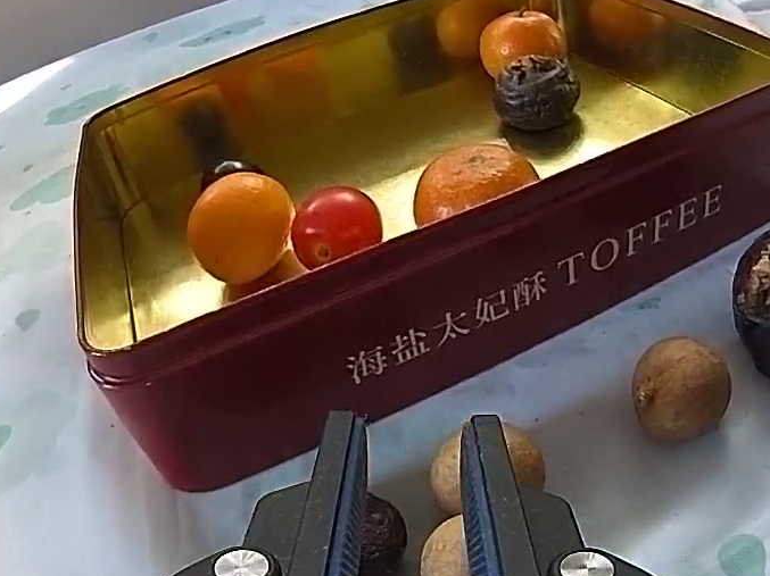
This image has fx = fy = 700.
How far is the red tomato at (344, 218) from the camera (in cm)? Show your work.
True size ≈ 3.0 cm
Opposite edges: (290, 239), (378, 206)
Apparent size = √((378 − 290)² + (239 − 206)²) = 94 px
Depth = focal length × true size ÷ apparent size = 700 × 3.0 ÷ 94 = 22.3 cm
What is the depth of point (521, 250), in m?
0.173
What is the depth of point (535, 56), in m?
0.284
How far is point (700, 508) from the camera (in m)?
0.140
